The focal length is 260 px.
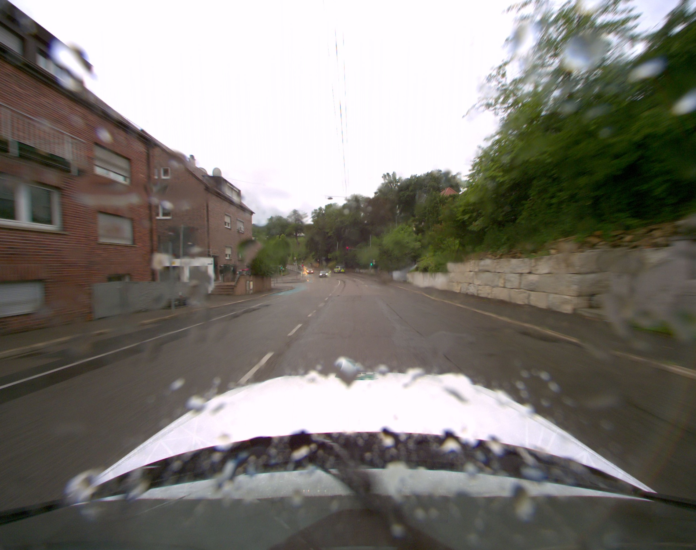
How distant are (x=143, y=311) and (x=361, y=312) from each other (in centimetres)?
917

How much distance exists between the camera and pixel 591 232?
907 centimetres

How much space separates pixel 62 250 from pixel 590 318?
15.9m

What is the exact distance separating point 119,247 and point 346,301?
11.1 metres

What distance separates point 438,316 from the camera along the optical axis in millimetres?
9065

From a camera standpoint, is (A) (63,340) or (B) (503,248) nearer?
(A) (63,340)

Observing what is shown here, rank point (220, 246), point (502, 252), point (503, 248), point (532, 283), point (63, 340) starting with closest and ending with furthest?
point (63, 340) → point (532, 283) → point (502, 252) → point (503, 248) → point (220, 246)

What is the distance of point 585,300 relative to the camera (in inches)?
329

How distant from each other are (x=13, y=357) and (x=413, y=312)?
10.5 m

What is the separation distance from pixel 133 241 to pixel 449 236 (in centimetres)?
2239

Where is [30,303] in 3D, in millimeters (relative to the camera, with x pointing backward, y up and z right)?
(-7245, -820, -8972)

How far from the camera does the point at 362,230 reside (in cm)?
7575

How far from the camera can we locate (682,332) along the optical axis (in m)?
5.48

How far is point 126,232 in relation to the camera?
12.7 metres

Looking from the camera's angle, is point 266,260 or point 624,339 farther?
point 266,260

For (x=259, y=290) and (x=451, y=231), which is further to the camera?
(x=259, y=290)

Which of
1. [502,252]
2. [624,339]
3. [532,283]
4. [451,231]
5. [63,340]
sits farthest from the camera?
[451,231]

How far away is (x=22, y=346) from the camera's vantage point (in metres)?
5.72

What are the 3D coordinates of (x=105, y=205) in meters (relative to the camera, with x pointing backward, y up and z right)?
(-11.48, 2.98, -10.91)

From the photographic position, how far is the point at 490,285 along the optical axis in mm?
13622

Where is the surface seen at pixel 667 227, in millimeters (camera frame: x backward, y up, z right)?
(-7374, 1271, 8896)

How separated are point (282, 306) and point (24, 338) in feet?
26.4

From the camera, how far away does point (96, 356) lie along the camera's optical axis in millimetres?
5237
